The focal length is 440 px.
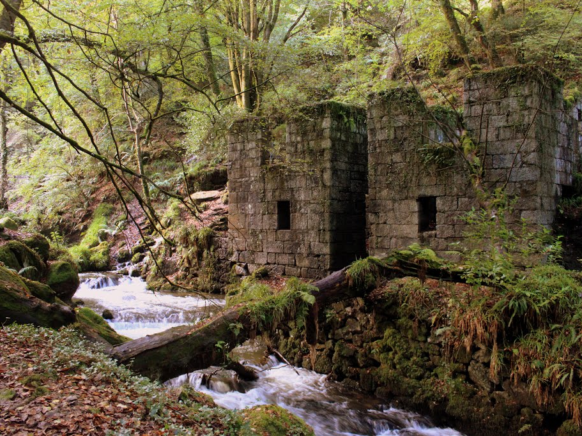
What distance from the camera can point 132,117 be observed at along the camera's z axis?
43.6ft

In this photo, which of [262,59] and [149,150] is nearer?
[262,59]

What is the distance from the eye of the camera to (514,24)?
10667 mm

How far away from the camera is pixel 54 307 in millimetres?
5026

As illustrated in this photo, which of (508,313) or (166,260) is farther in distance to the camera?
(166,260)

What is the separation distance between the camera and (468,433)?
5.09 m

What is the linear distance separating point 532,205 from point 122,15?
764 centimetres

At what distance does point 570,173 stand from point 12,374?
879cm

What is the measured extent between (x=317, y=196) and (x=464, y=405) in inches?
184

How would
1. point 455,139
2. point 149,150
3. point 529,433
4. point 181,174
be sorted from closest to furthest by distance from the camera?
point 529,433 → point 455,139 → point 181,174 → point 149,150

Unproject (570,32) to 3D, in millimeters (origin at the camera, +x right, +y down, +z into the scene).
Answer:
(6144, -4068, 9550)

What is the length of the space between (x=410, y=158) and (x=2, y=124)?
47.6 feet

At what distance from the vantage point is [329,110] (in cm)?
856

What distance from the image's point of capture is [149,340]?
15.4 ft

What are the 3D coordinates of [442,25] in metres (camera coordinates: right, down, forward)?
(3.48, -4.44, 10.03)

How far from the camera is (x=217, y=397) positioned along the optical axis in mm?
5604

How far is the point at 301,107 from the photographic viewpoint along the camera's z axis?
28.9 ft

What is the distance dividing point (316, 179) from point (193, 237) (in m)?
3.98

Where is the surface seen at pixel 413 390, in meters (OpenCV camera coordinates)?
(1.58, 2.23, 5.64)

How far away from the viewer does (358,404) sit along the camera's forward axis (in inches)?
229

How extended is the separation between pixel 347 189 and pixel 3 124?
13159 millimetres

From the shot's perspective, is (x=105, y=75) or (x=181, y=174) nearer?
(x=105, y=75)

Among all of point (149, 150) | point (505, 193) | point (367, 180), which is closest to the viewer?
point (505, 193)
